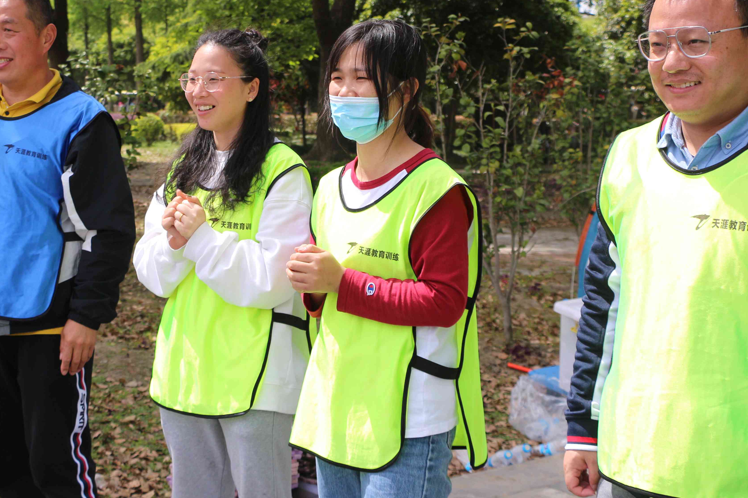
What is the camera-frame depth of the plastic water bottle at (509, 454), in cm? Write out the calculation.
Edges: (485, 464), (532, 450)
True size across the line of sight ≈ 29.4 cm
Apparent size = √((532 − 485)² + (464 − 450)²) = 49 px
Focal length ≈ 910 px
Distance = focal length × true size ÷ apparent size = 910 × 29.4 ÷ 49 = 546.0 cm
